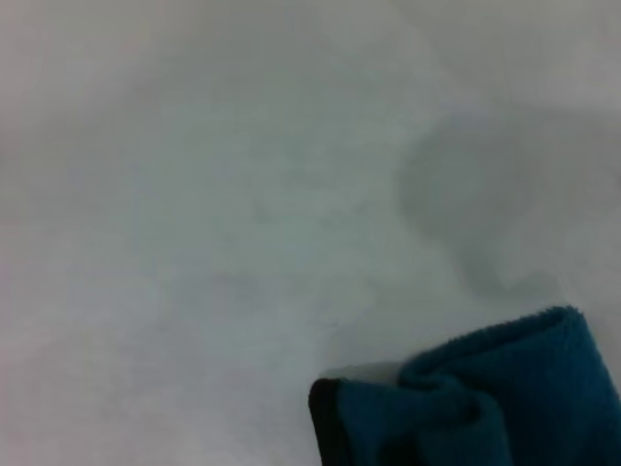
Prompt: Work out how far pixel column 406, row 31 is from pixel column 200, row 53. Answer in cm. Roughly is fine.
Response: 5 cm

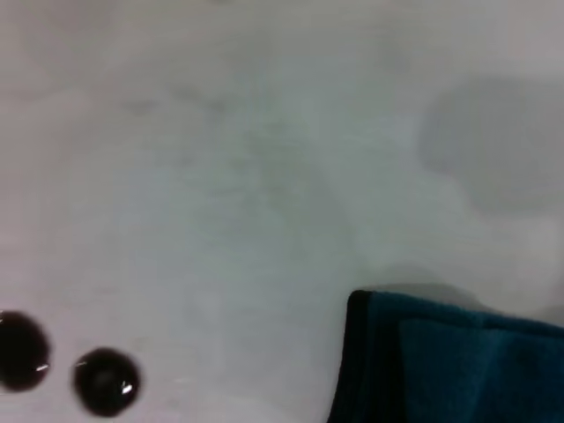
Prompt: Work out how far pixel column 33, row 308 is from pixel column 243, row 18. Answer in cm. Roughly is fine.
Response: 13 cm

